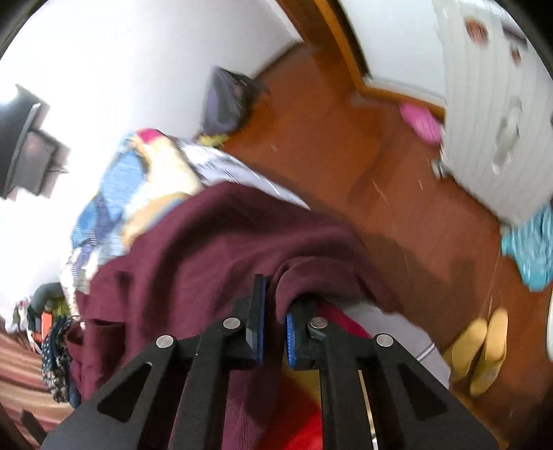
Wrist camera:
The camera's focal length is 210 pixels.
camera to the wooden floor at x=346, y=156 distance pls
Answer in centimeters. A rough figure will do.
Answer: Roughly 79 cm.
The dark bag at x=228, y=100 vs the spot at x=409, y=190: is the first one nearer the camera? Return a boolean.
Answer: false
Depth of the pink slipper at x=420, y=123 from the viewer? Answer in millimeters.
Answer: The pink slipper at x=420, y=123 sits about 586 mm away.
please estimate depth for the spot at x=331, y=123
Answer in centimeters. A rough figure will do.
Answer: Roughly 89 cm.
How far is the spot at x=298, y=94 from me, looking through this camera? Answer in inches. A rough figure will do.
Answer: 43 in, roughly.
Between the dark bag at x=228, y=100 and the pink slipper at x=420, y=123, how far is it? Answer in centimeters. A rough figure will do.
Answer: 108 cm or so.
